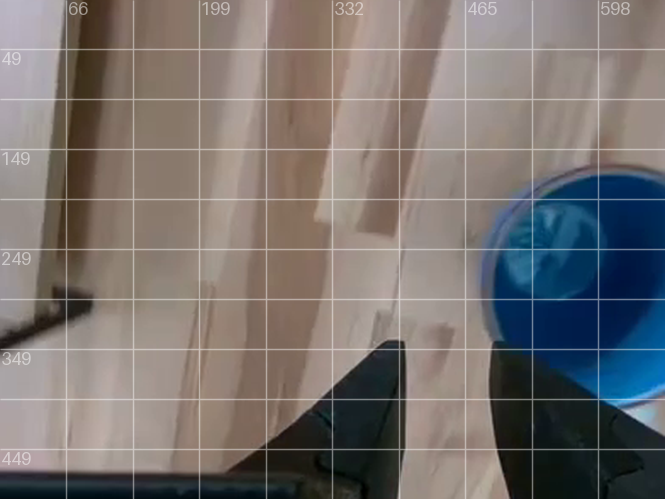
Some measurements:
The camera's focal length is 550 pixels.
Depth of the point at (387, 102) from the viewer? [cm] About 28.5 centimetres
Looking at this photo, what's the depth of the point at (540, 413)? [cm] About 7.4 centimetres
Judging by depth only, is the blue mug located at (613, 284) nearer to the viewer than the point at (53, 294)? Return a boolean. True
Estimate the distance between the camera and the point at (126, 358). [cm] About 33.0 centimetres
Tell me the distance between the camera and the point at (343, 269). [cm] About 30.1 centimetres
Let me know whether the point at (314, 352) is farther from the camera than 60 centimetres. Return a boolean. False
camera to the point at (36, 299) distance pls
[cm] About 28.6 centimetres
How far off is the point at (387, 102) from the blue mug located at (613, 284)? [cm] About 14.8 centimetres
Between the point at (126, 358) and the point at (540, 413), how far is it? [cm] About 29.8 centimetres
